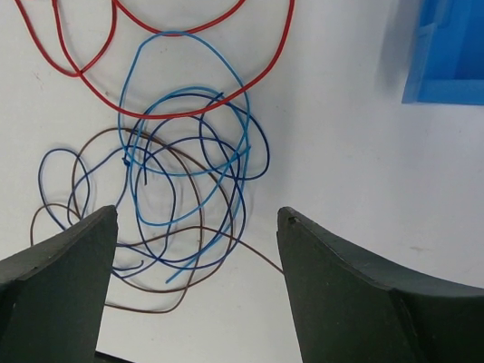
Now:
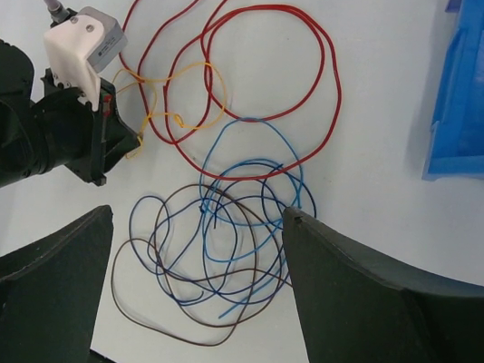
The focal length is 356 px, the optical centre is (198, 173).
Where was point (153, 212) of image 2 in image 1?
[67, 169]
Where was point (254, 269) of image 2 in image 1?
[200, 226]
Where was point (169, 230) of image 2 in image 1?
[90, 190]
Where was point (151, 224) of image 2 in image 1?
[67, 184]
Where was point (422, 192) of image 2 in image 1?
[398, 117]
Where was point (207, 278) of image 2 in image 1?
[144, 241]
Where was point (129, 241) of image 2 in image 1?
[43, 208]
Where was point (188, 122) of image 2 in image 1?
[92, 42]
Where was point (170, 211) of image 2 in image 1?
[88, 166]
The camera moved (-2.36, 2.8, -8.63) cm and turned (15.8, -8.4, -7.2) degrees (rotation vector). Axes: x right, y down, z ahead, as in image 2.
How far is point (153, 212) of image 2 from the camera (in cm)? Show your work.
Same point in image 1: (67, 169)
Lens distortion: small
Corrected for the turn = (67, 169) rotated by (-15.8, 8.4, 7.2) degrees = (116, 254)
Disparity in y = 254 - 212 = 42 px
Pixels from centre = 254 - 173 = 81 px
Depth = (focal length · move down - pixels from centre · move ahead) / disparity = (356 · 2.8 - 81 · (-8.63)) / 42 = (996.8 - (-699.03)) / 42 = 1695.83 / 42 = 40.4 cm
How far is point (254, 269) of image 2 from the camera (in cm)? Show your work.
Same point in image 1: (200, 226)
Lens distortion: small
Corrected for the turn = (200, 226) rotated by (-15.8, 8.4, 7.2) degrees = (241, 338)
Disparity in y = 338 - 269 = 69 px
Pixels from centre = 338 - 173 = 165 px
Depth = (focal length · move down - pixels from centre · move ahead) / disparity = (356 · 2.8 - 165 · (-8.63)) / 69 = (996.8 - (-1423.95)) / 69 = 2420.75 / 69 = 35.1 cm
